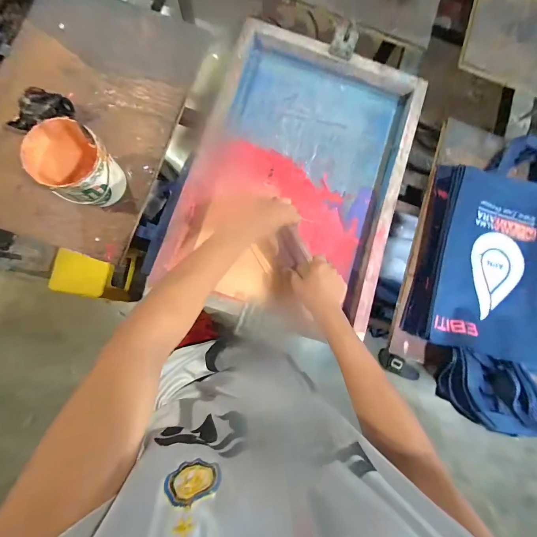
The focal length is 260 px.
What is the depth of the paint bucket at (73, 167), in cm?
50.6
